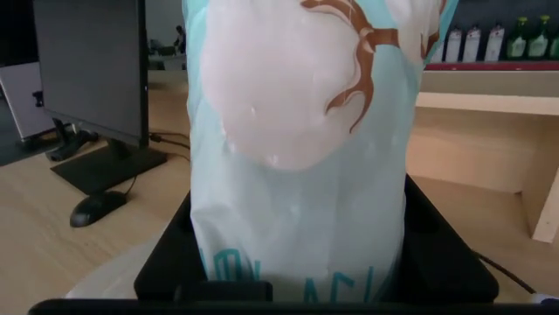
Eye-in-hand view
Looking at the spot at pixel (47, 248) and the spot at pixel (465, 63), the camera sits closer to the spot at pixel (47, 248).
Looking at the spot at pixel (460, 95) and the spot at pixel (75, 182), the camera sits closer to the spot at pixel (460, 95).
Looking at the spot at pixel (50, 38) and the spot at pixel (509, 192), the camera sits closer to the spot at pixel (509, 192).
